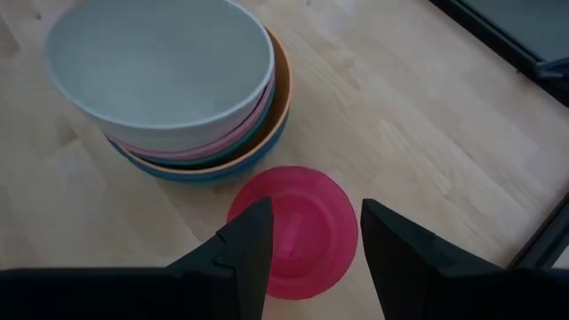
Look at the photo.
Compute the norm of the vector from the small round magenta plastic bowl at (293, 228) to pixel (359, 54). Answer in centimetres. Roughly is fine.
~26 centimetres
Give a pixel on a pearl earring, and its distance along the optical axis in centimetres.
I don't see a pearl earring.
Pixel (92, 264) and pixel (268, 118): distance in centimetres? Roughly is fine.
~22 centimetres
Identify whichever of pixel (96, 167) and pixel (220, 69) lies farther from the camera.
pixel (96, 167)
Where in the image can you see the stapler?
This image doesn't seem to have a stapler in it.
